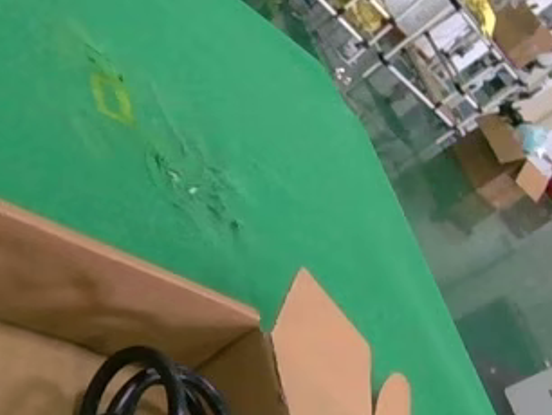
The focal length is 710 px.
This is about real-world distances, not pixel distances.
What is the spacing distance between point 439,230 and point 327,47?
1.294 m

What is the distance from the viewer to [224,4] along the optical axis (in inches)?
28.58

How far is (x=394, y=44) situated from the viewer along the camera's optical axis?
5.035 meters

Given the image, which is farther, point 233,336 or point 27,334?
point 233,336

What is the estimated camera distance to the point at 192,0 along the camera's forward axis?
665mm

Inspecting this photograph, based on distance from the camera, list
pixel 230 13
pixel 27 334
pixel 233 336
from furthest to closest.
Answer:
pixel 230 13 > pixel 233 336 > pixel 27 334

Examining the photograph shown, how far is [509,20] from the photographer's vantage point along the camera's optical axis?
4908mm

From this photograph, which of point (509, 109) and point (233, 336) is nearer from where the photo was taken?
point (233, 336)

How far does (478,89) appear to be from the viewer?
17.788ft

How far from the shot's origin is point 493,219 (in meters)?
5.071

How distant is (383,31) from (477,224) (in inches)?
52.07

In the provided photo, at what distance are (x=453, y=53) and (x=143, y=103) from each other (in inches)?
201.18

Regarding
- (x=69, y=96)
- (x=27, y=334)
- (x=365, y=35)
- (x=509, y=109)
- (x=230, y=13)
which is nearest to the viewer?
(x=27, y=334)

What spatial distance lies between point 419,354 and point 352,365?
7.47 inches

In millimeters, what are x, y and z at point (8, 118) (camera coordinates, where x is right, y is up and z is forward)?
(-137, 46, 353)

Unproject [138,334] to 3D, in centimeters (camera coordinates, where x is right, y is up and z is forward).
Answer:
(-6.0, -5.5, 29.8)

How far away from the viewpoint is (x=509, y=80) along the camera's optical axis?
17.624 ft

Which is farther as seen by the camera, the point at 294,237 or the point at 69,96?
the point at 294,237

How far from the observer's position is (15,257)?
0.786 feet

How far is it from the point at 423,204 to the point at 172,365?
3.855 m

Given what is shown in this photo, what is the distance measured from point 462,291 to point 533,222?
260.5 centimetres

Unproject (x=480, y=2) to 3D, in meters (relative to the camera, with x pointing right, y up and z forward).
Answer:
(1.164, 1.172, 4.417)

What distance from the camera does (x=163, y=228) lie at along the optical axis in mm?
407
